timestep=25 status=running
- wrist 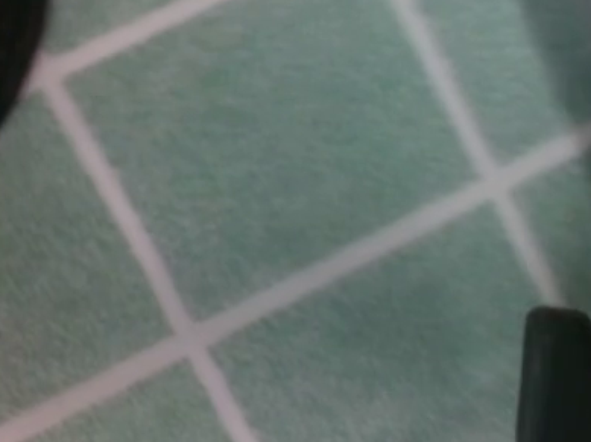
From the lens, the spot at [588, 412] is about 3.3 inches away.
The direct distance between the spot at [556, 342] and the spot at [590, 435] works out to 0.9 inches.
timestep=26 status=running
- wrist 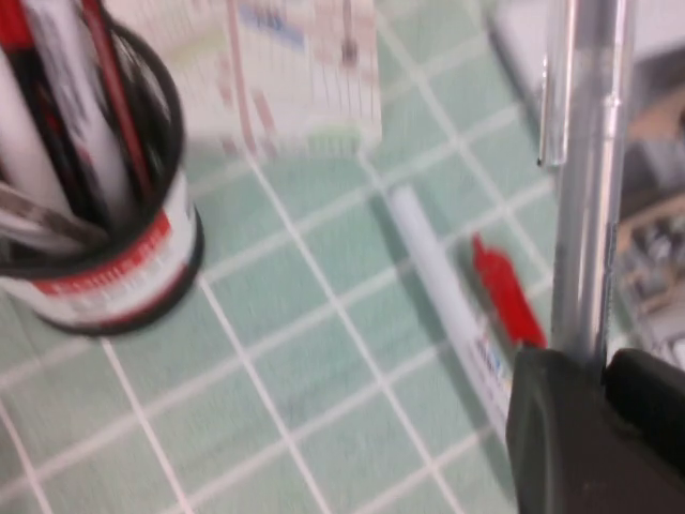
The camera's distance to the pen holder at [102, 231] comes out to 9.1 inches.
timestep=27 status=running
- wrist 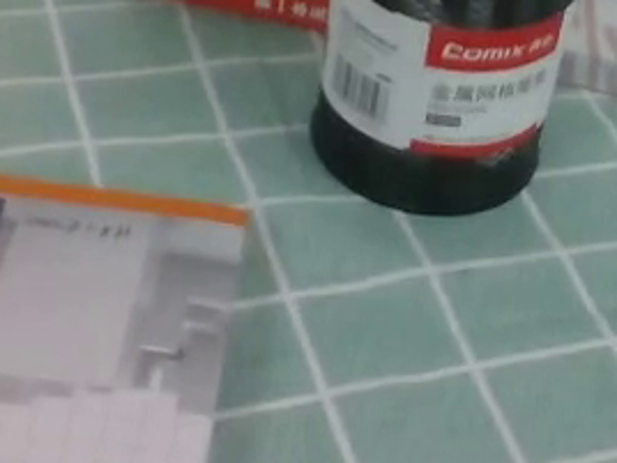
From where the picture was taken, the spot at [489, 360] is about 17.3 inches away.
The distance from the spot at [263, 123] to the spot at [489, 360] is 5.3 inches.
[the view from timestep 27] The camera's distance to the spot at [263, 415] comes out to 16.4 inches.
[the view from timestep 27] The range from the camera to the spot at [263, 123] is 20.4 inches.
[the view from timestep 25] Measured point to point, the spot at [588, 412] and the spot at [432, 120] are 2.6 inches apart.
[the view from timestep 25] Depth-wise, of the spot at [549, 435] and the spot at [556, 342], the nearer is the spot at [549, 435].
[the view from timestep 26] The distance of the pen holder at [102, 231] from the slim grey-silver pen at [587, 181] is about 6.9 inches.
